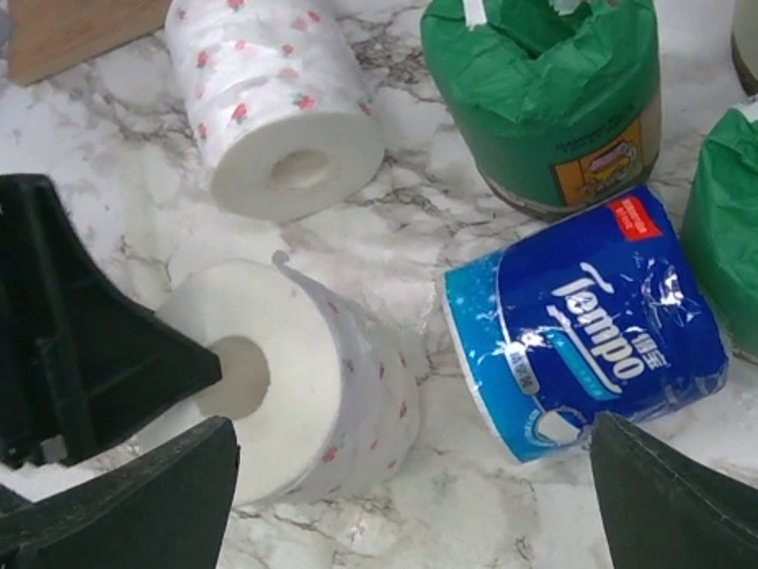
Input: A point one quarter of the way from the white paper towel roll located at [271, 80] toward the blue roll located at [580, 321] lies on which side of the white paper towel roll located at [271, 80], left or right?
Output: right
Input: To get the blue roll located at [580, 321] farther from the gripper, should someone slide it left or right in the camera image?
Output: right
